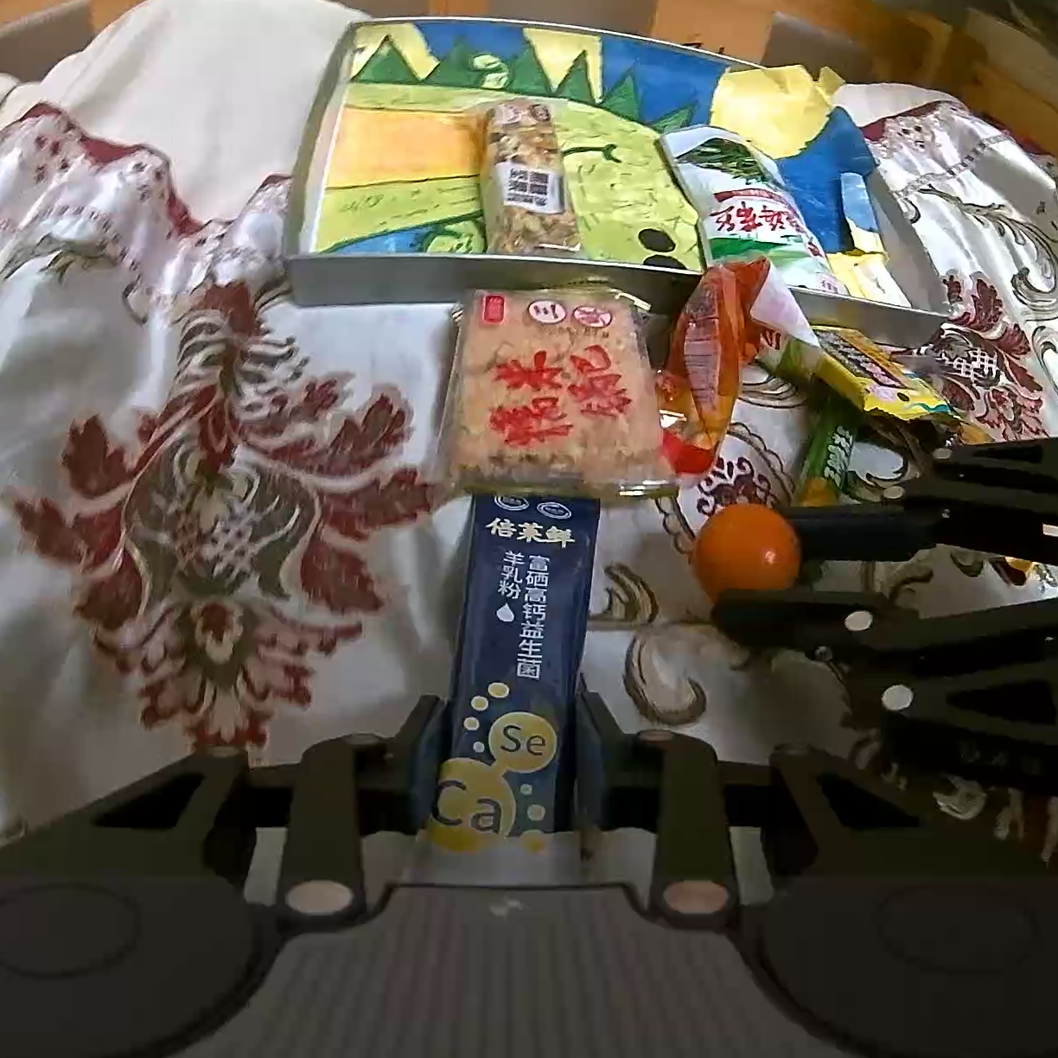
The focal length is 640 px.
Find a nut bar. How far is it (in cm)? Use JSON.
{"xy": [522, 176], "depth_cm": 27.0}
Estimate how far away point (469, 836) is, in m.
0.13
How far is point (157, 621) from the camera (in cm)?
17.2
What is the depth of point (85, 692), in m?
0.15
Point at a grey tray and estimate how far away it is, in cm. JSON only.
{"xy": [417, 277], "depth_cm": 25.7}
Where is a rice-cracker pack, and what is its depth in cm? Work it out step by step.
Position in the image: (552, 392)
Endpoints: (444, 401), (656, 389)
Size in pixels = √((656 - 444)² + (401 - 389)²) = 212 px
Real size ≈ 7.8 cm
Depth = focal length × real size / size in pixels = 640 × 7.8 / 212 = 23.5 cm
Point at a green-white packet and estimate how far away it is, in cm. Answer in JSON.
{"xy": [749, 214], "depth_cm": 29.8}
